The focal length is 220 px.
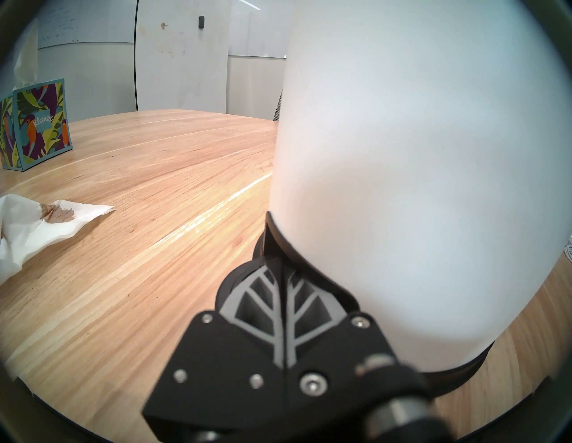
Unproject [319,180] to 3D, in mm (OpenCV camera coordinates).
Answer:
(14, -13, 79)

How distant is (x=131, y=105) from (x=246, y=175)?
7.514ft

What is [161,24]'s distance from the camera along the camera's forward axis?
1506 millimetres

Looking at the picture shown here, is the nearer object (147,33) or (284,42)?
(147,33)

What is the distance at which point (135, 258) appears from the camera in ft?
0.455

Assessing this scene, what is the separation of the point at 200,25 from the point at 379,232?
274.2 centimetres

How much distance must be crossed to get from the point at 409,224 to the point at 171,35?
2.489 m

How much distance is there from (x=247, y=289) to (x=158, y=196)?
17.9 centimetres

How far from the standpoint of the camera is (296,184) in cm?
8.8

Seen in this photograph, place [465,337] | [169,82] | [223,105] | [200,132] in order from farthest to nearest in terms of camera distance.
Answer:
[223,105], [169,82], [200,132], [465,337]

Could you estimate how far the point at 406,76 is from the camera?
5.1 centimetres

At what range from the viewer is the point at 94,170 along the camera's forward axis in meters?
0.254

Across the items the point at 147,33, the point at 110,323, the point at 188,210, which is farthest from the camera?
the point at 147,33

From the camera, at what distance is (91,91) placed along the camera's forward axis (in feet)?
4.734

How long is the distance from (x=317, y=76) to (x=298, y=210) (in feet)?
0.166

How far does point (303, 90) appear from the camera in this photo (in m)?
0.079

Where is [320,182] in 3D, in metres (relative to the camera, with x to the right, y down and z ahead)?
(0.014, -0.012, 0.079)

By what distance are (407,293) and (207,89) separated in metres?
2.801

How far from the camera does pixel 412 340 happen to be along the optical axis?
0.231 feet

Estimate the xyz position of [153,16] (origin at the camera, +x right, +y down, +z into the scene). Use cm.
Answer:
(-107.4, -165.0, 139.2)

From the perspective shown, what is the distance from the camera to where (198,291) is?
0.125 m

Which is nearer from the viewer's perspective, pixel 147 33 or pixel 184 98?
pixel 147 33

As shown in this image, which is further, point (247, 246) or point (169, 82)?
point (169, 82)
